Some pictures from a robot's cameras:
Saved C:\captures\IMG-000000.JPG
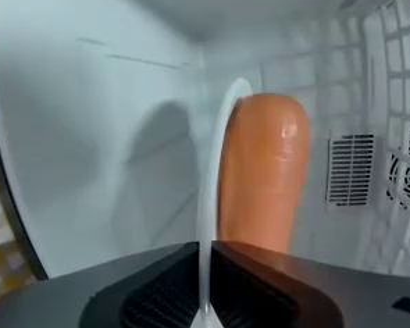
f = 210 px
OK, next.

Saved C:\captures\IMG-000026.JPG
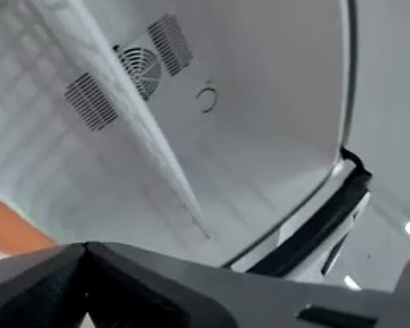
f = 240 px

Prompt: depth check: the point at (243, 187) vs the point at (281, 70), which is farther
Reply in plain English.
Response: The point at (243, 187) sits farther back.

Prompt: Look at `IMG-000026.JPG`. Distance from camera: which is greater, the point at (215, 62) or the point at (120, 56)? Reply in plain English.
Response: The point at (215, 62) is the farther one.

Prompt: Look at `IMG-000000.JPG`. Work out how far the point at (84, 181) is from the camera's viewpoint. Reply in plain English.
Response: It's 0.093 meters away.

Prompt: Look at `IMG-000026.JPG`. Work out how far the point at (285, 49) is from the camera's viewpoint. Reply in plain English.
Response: About 0.266 meters.

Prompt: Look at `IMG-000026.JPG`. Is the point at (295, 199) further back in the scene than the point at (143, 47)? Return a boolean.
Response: true

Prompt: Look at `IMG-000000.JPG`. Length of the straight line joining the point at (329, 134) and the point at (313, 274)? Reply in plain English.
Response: Somewhere around 0.167 meters.

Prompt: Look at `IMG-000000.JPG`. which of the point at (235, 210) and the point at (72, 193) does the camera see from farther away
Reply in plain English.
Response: Farther: the point at (235, 210)

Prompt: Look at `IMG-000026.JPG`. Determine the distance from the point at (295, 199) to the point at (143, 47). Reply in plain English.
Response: Somewhere around 0.269 meters.

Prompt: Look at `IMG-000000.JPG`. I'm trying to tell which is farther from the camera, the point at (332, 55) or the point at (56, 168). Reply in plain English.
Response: I'd go with the point at (332, 55).

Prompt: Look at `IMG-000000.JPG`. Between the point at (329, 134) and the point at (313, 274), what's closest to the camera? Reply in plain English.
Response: The point at (313, 274), it seems.

